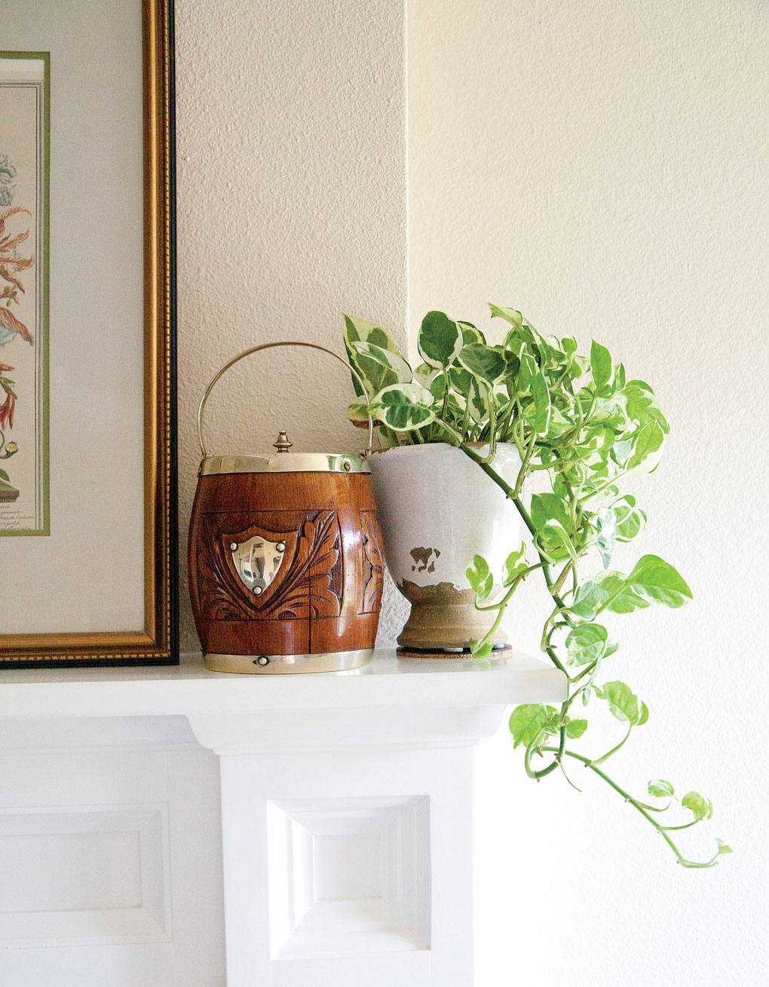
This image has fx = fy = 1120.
1. how about the white ceramic planter, is it farther than 55 inches from the camera
(Y/N)
N
2. How far is the silver arched handle from where the picture was taken (inches)? No need to be exact.
41
3. the depth at the carved wood barrel body (inches)? No need to be exact.
34
4. Estimate the distance that separates the trailing vine at column 558, row 522 and the silver barrel lid at column 286, row 464. (in inches) No need to be exact.
9
5. how far apart the silver arched handle at column 271, row 347 and the surface at column 42, row 40
(in inches) No need to be exact.
13
